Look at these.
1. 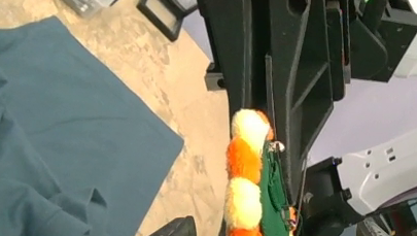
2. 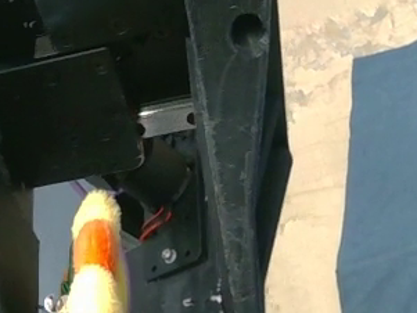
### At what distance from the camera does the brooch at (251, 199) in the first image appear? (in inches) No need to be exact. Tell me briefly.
Looks like 6 inches.

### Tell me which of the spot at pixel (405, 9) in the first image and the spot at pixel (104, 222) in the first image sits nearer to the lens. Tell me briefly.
That would be the spot at pixel (405, 9) in the first image.

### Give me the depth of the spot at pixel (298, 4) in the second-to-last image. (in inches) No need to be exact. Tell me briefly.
7 inches.

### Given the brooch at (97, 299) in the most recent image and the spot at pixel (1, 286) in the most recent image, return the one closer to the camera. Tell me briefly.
Closer: the brooch at (97, 299) in the most recent image

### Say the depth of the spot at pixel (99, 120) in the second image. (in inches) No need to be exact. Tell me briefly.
Looks like 7 inches.

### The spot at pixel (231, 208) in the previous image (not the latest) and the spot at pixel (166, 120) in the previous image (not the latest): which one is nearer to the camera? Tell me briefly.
The spot at pixel (231, 208) in the previous image (not the latest), I think.

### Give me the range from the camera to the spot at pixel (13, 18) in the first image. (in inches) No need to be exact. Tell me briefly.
Roughly 19 inches.

